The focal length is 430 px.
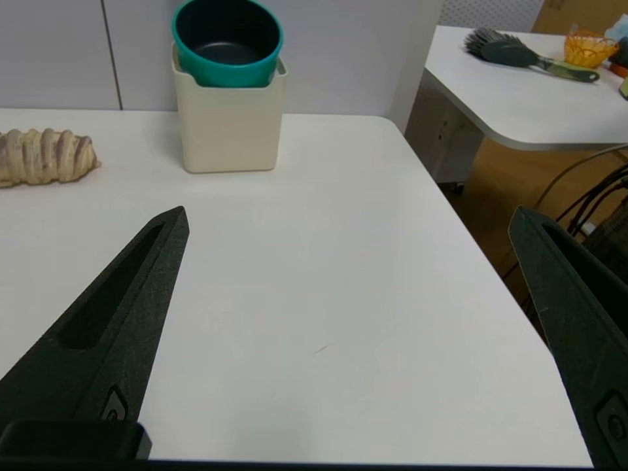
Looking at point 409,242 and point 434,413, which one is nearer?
point 434,413

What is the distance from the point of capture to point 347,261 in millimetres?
430

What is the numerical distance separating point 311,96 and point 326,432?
48.4cm

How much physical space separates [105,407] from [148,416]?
0.254 meters

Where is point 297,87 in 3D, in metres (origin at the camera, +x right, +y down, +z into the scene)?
(-0.024, -0.216, 0.622)

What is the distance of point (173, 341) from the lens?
1.108ft

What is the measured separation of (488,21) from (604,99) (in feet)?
1.638

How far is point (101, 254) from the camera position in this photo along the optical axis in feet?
1.296

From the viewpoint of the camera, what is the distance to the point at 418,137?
111.3 cm

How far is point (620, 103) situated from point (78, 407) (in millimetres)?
1120

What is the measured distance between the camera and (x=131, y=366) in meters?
0.081

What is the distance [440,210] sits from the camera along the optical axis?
51.4cm

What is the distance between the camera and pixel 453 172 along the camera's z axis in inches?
60.54

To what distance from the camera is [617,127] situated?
79.7cm

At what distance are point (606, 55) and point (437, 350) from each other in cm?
102.5

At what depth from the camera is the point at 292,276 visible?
0.405 m

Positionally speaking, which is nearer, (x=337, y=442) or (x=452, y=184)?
(x=337, y=442)

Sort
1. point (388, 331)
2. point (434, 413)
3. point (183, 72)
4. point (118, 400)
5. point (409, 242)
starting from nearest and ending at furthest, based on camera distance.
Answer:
1. point (118, 400)
2. point (434, 413)
3. point (388, 331)
4. point (183, 72)
5. point (409, 242)

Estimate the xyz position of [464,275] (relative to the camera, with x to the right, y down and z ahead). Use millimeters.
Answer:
(155, 42, 438)

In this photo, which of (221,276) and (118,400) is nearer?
(118,400)

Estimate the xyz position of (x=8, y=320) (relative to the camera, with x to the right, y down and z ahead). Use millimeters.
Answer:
(-242, 68, 331)

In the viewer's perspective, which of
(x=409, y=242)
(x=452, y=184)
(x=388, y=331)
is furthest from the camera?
(x=452, y=184)

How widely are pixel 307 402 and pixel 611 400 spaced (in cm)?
26.4
